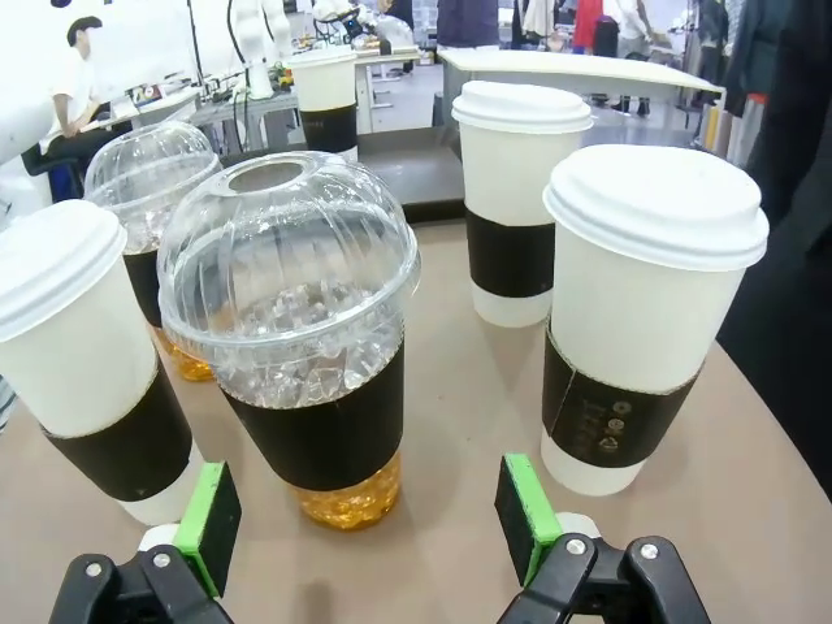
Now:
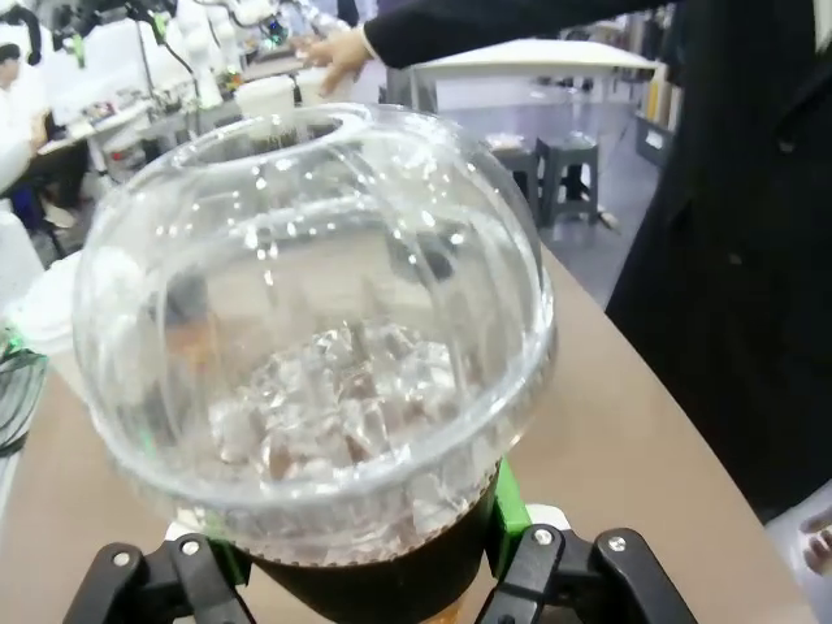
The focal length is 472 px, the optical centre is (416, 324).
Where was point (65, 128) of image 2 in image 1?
[109, 107]
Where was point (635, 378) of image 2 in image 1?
[765, 437]
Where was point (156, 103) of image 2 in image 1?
[204, 90]
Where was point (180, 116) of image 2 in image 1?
[228, 105]
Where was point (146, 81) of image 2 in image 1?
[195, 67]
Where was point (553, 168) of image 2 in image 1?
hidden
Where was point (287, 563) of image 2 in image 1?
on the gripper
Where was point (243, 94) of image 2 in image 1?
[298, 62]
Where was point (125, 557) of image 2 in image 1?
on the gripper
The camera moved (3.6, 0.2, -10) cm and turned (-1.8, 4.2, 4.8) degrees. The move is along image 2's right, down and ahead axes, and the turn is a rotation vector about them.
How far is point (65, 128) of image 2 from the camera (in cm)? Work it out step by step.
Same point in image 1: (109, 107)
Lens distortion: too large to triangulate
Depth ≈ 166.0 cm
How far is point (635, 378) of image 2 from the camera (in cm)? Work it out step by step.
Same point in image 1: (765, 437)
Lens distortion: too large to triangulate
Depth ≈ 36.5 cm
